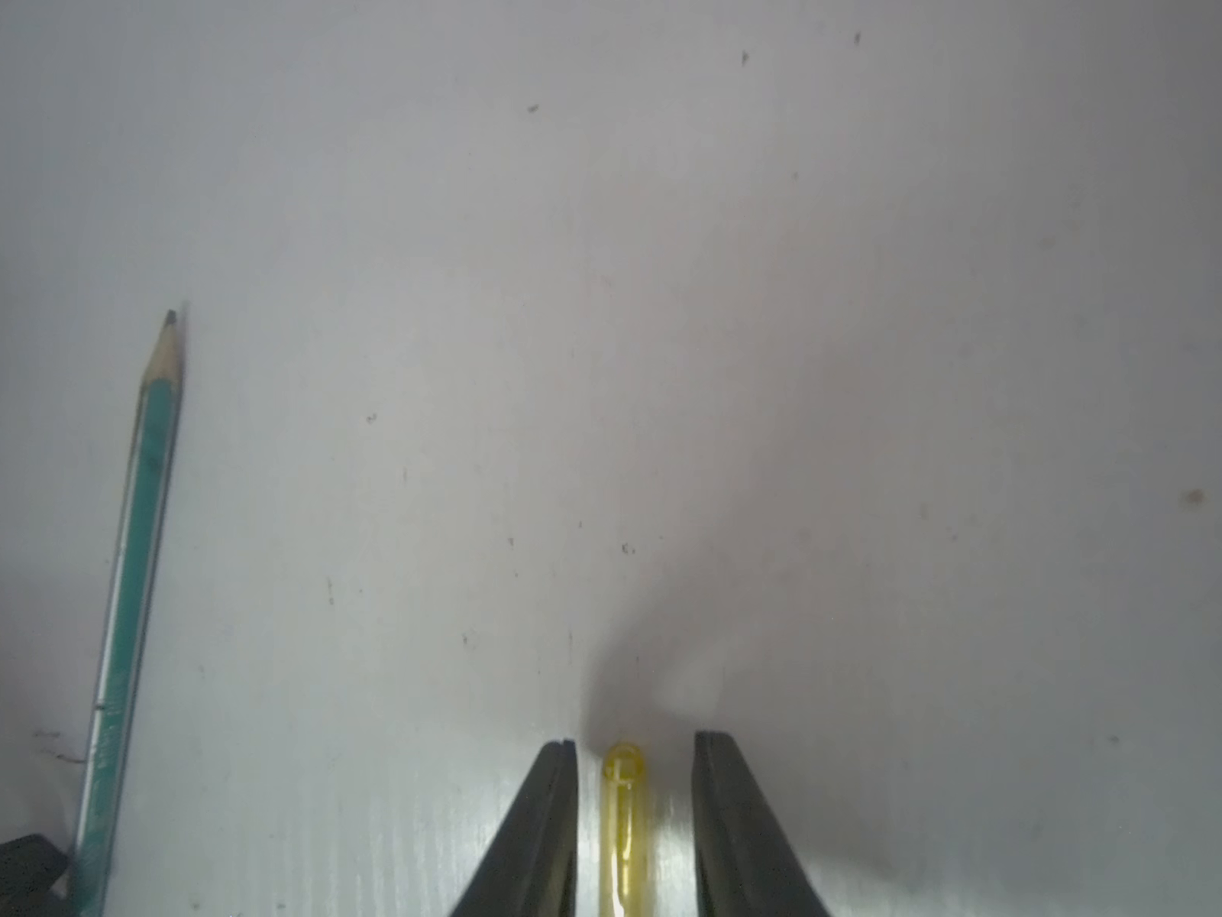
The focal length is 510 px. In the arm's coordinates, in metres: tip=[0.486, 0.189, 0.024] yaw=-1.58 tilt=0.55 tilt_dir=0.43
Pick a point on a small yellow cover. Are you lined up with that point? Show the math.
Small yellow cover: at (625, 818)
Where the gripper would land: (617, 754)
Gap right in the image: about 0.001 m
Gap up in the image: about -0.012 m
Image right, in the arm's axes = (cos(yaw), sin(yaw)) = (cos(-1.58), sin(-1.58)) = (-0.009, -1.000)
Image up, in the arm's axes = (-sin(yaw), cos(yaw)) = (1.000, -0.009)
Move = gap right * image right + gap up * image up = 0.001 * (-0.009, -1.000) + (-0.012) * (1.000, -0.009) = (-0.012, -0.001) m
New position = tip + move = (0.486, 0.189) + (-0.012, -0.001) = (0.474, 0.188) m
Length of the move = sqrt((-0.012)^2 + (-0.001)^2) = 0.012 m
Lined up (within 0.02 m)? 0.012 < 0.02, so yes
